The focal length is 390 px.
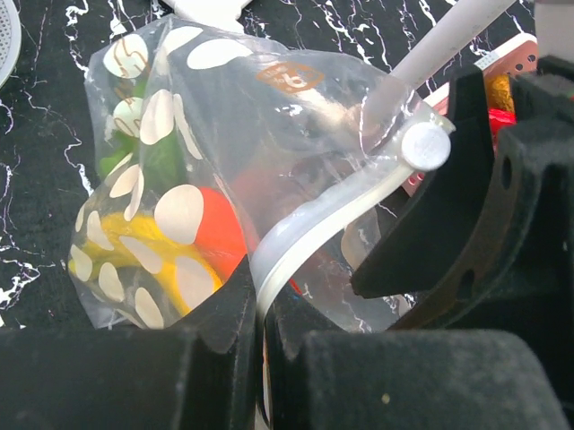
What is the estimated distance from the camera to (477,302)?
0.108 m

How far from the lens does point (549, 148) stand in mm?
84

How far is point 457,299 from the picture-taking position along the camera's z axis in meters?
0.112

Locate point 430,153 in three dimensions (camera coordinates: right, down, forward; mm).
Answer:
(40, -17, 111)

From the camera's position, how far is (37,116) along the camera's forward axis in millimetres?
338

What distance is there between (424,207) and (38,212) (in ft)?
1.010

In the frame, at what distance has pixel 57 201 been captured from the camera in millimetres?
325

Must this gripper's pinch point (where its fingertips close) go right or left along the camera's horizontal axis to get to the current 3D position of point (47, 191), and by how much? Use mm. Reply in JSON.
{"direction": "left", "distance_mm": 198}

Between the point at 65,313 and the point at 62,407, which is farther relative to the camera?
the point at 65,313

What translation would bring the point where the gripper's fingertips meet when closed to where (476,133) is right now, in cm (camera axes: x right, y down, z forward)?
(8.9, -5.3, 1.7)

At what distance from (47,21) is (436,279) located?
0.413m

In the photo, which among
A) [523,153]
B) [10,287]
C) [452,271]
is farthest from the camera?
[10,287]

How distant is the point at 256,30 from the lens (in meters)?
0.432

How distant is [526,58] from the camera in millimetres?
440

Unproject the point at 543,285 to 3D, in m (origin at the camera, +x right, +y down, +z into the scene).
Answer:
(0.066, 0.018, 0.103)

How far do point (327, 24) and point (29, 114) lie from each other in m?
0.337

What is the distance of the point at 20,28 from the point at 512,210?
0.436 meters

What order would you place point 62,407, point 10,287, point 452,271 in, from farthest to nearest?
point 10,287
point 452,271
point 62,407

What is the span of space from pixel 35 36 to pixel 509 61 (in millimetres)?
493

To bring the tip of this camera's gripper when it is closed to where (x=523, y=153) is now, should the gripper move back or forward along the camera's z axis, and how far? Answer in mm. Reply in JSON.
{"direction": "back", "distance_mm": 63}

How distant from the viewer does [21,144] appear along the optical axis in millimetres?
328

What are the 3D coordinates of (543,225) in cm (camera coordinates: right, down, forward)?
(6.2, 0.2, 9.6)

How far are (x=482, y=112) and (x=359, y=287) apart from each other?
0.103 metres

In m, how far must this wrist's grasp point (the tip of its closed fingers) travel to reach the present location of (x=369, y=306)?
0.265

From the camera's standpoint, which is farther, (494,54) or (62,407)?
(494,54)

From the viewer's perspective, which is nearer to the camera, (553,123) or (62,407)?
(62,407)

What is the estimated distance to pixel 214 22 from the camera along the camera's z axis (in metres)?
0.384
